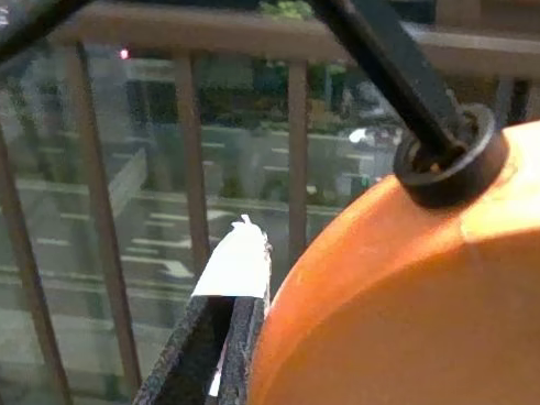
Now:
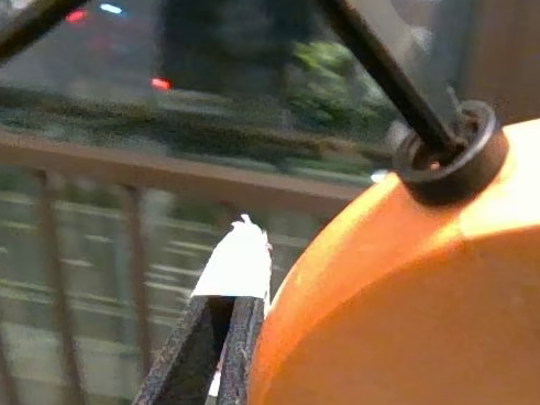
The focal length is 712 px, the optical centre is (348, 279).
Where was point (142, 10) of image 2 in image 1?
out of view
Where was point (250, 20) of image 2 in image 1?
out of view
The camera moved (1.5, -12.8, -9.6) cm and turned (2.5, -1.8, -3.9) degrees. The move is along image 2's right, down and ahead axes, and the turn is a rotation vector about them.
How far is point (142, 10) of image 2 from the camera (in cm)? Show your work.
Match in image 1: out of view, so can't triangulate
Estimated depth ~ 81.9 cm
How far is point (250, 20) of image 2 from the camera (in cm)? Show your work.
Match in image 1: out of view, so can't triangulate
Estimated depth ~ 80.2 cm
